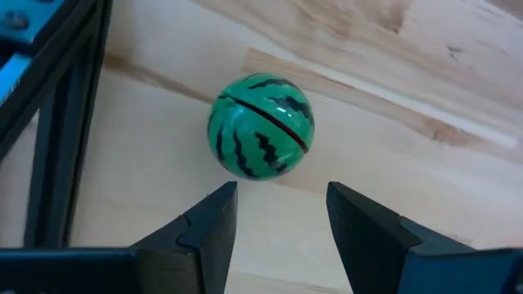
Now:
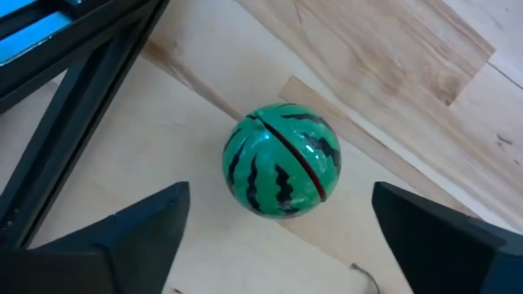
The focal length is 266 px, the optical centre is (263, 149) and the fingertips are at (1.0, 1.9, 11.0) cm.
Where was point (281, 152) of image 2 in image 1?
[256, 120]
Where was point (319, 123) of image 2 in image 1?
[282, 84]
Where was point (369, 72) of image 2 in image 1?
[318, 23]
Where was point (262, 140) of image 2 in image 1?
[238, 115]
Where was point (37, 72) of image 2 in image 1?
[16, 119]
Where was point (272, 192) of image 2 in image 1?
[259, 156]
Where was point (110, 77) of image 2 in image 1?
[82, 100]
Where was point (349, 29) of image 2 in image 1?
out of view
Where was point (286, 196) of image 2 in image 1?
[272, 156]
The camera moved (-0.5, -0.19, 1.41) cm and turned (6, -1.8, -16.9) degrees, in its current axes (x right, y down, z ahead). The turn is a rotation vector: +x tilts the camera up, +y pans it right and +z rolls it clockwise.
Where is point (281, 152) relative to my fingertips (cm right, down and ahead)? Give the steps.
In image 1: (256, 120)
Lens distortion: small
With the camera's turn undone = (256, 120) rotated by (-6, 1.8, 16.9) degrees = (269, 148)
Disparity in x = 269 - 281 = -12 px
Pixels from centre = 269 - 263 = 6 px
Depth = (focal length · move right - pixels from centre · move ahead) / disparity = (266 · (-0.5) - 6 · 1.41) / (-12) = (-133 - 8.46) / (-12) = -141.46 / (-12) = 11.8 cm
Right of the camera = (x - centre x) · depth / focal length = (281 - 263) · 11.8 / 266 = 0.8 cm
Down from the camera = (y - centre y) · depth / focal length = (152 - 149) · 11.8 / 266 = 0.1 cm
From the fingertips = (right, down, depth) - fingertips = (0.8, 0.1, 11.8) - (1.0, 1.9, 11.0) = (-0.2, -1.8, 0.8) cm
Between the fingers? maybe
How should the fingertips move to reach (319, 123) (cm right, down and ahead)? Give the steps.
In image 1: (282, 84)
Lens distortion: small, but the shift is too small to rely on once the turn is undone
Depth ≈ 12.9 cm
Right of the camera = (x - centre x) · depth / focal length = (319 - 263) · 12.9 / 266 = 2.7 cm
Down from the camera = (y - centre y) · depth / focal length = (123 - 149) · 12.9 / 266 = -1.3 cm
From the fingertips = (right, down, depth) - fingertips = (2.7, -1.3, 12.9) - (1.0, 1.9, 11.0) = (1.7, -3.2, 1.9) cm
Between the fingers? no
